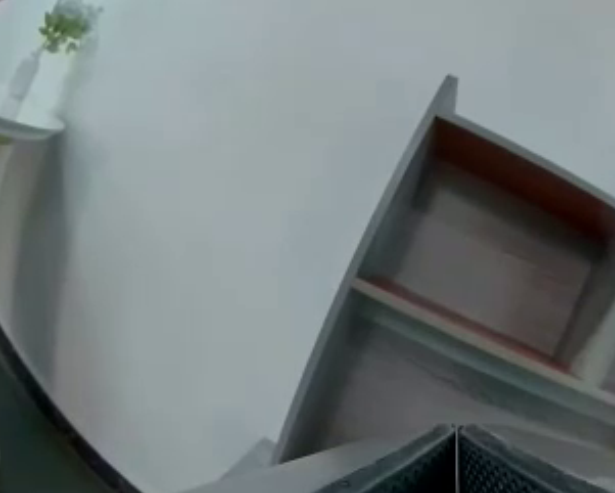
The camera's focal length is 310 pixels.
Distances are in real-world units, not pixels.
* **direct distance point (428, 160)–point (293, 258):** 25.6 cm
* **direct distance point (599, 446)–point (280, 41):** 92.7 cm
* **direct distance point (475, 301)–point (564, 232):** 17.8 cm
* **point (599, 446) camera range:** 28.0 cm
